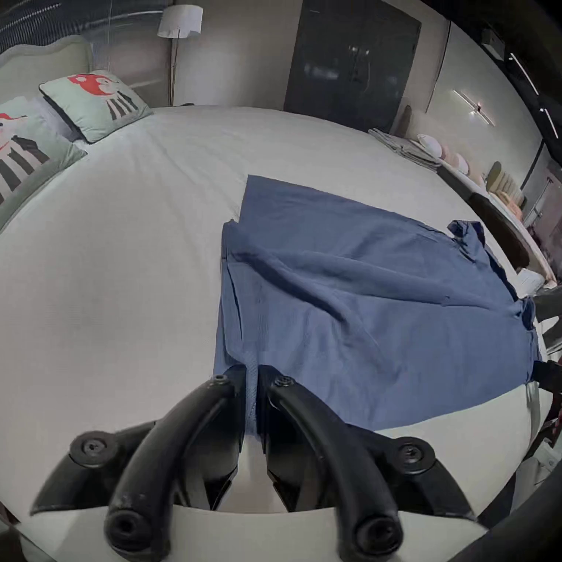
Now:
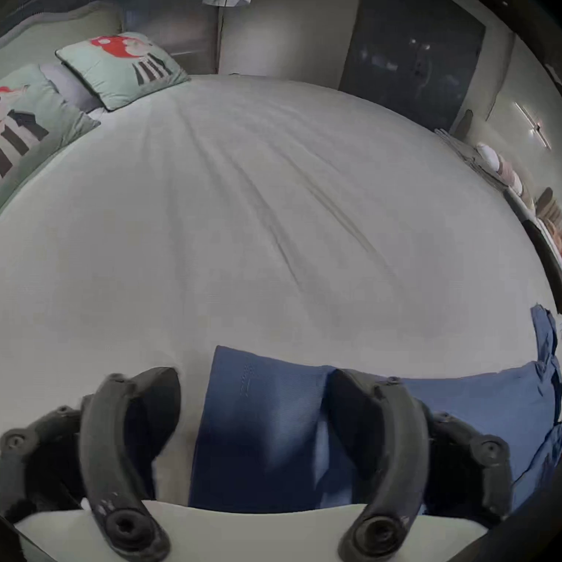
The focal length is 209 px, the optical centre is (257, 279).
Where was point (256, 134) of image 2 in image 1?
[215, 155]
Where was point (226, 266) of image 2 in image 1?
[209, 221]
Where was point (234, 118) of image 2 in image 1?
[198, 144]
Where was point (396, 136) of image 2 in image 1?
[324, 142]
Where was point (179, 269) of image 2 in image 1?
[182, 225]
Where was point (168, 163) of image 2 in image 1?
[160, 177]
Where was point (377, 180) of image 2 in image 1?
[299, 173]
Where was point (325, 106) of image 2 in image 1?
[266, 126]
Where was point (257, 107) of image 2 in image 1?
[214, 134]
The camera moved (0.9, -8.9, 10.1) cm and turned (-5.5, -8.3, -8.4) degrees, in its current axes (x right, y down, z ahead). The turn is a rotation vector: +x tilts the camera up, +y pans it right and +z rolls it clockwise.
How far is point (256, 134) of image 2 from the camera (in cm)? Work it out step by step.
Same point in image 1: (215, 155)
Lens distortion: too large to triangulate
Depth by eye ≈ 23.8 cm
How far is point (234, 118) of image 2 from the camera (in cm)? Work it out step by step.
Same point in image 1: (198, 144)
Lens distortion: too large to triangulate
Depth by eye ≈ 27.3 cm
